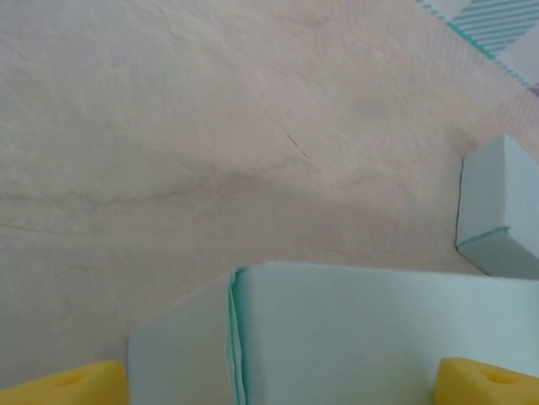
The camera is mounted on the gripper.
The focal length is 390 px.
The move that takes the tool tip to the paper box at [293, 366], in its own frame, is 2 millimetres to the right, 16 millimetres up and 11 millimetres back.
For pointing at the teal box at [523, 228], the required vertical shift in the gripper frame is down.
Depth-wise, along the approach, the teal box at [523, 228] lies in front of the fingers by 183 millimetres.
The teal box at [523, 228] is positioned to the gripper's right.
